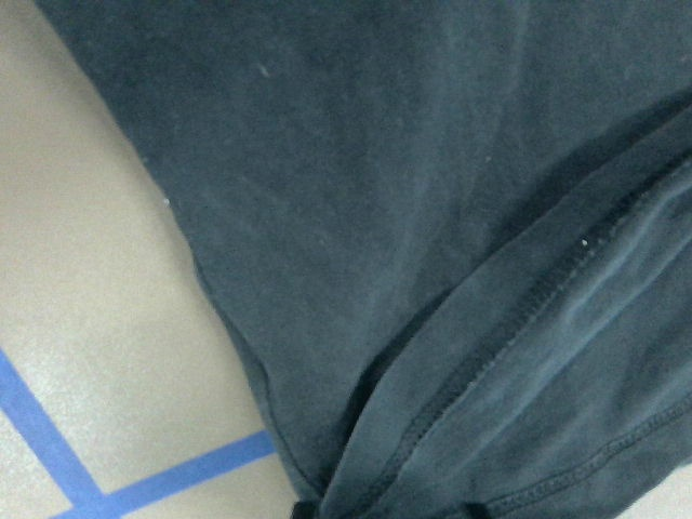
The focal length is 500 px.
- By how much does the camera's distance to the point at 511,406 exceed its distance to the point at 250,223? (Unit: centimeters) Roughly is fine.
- 2 cm.
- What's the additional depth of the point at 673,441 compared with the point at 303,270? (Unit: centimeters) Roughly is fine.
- 5 cm.
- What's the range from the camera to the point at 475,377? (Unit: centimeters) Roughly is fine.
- 14 cm.
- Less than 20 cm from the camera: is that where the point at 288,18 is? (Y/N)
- Y.
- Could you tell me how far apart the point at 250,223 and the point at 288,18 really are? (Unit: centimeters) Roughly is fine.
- 5 cm.
